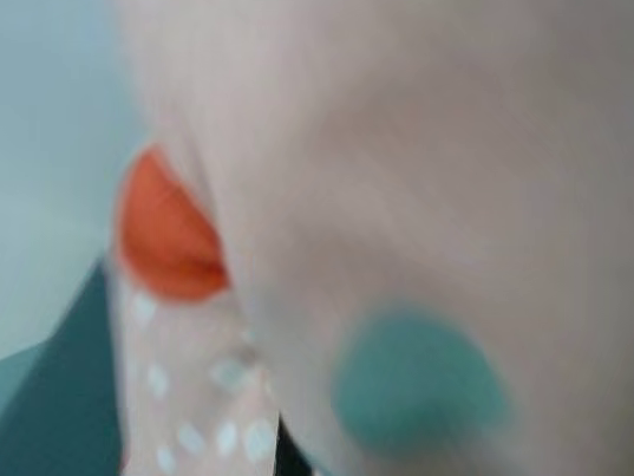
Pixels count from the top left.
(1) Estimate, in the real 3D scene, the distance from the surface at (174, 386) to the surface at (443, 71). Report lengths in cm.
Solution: About 9.6 centimetres apart.
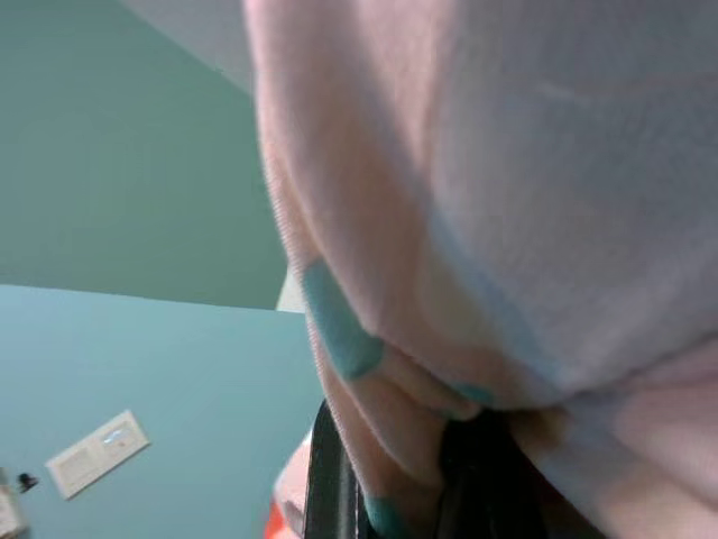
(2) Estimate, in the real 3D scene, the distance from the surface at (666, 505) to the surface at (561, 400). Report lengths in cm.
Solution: About 2.0 centimetres apart.
